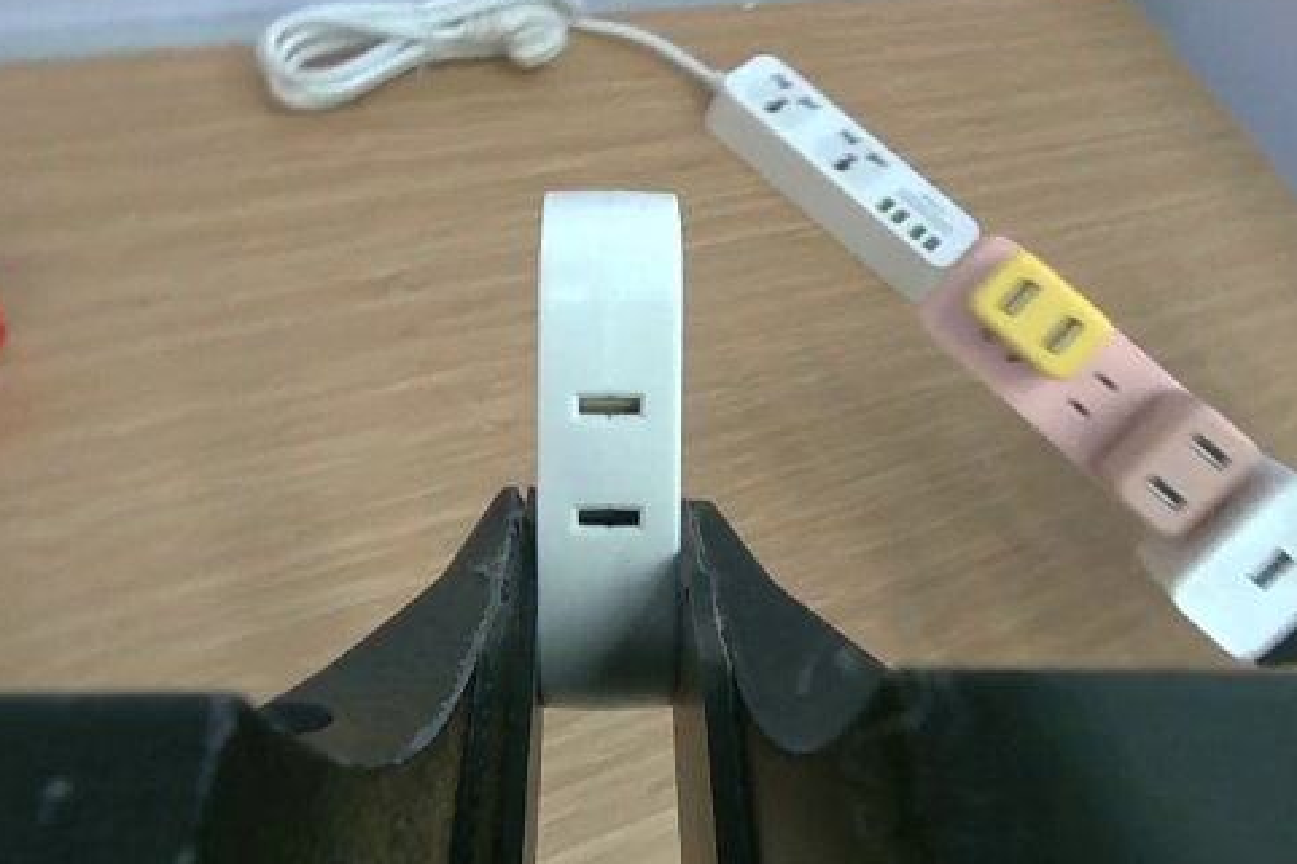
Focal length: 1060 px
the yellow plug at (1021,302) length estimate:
3.9 centimetres
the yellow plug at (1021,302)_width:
2.4 centimetres
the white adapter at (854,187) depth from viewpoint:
55.1 centimetres
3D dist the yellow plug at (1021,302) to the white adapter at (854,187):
23.6 centimetres
